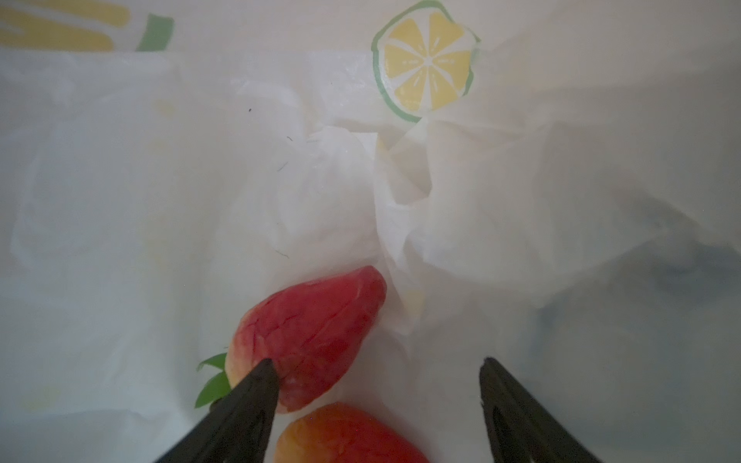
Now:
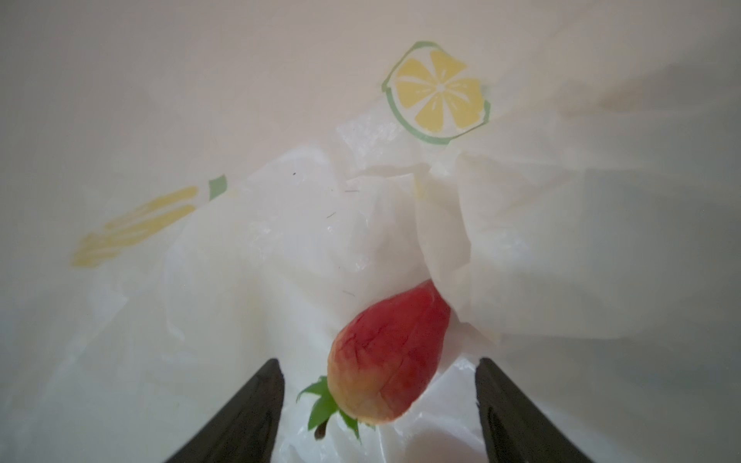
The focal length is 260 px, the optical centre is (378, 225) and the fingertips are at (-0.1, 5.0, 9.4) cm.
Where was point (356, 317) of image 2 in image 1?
[269, 297]
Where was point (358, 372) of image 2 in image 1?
[252, 363]
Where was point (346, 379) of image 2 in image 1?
[238, 366]
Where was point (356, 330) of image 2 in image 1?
[261, 314]
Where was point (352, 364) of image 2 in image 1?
[248, 352]
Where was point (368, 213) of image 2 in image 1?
[323, 168]
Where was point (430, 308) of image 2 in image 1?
[352, 304]
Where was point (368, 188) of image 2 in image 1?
[330, 140]
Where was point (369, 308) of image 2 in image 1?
[285, 290]
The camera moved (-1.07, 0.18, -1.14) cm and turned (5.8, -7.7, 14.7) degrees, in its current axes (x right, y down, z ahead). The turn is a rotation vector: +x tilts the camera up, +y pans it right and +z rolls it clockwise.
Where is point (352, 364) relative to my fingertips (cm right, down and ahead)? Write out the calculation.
Match in image 1: (248, 352)
Lens distortion: small, but non-square pixels can throw off triangulation
Estimated depth: about 11.0 cm
Right of the camera: about -1.1 cm
Down from the camera: about 5.5 cm
From the fingertips = (right, down, depth) - fingertips = (-1.1, 5.5, 11.0) - (-0.1, 5.0, 9.4) = (-1.0, 0.5, 1.6) cm
If I closed now, would that point be between the fingertips? maybe
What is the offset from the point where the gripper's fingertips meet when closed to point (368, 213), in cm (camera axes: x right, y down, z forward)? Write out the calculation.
Match in image 1: (323, 168)
Lens distortion: small, but non-square pixels can throw off triangulation
Estimated depth: about 18.7 cm
Right of the camera = (x - centre x) * depth / focal length = (368 - 378) * 18.7 / 260 = -0.7 cm
Down from the camera = (y - centre y) * depth / focal length = (213 - 225) * 18.7 / 260 = -0.9 cm
From the fingertips = (right, down, depth) - fingertips = (-0.7, -0.9, 18.7) - (-0.1, 5.0, 9.4) = (-0.6, -5.9, 9.3) cm
If I closed now, would that point be between the fingertips? no
